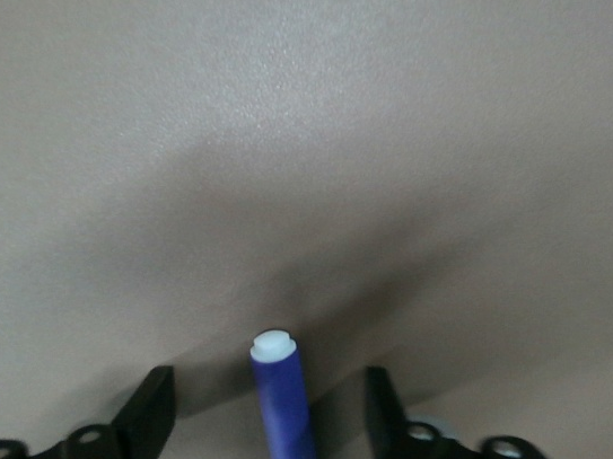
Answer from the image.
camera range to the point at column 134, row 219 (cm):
13.9
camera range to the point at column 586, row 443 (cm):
15.7
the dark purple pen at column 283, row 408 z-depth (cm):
14.0
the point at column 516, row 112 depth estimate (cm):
13.9
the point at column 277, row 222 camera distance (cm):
14.1
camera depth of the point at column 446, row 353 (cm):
15.0
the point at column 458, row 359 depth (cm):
15.0
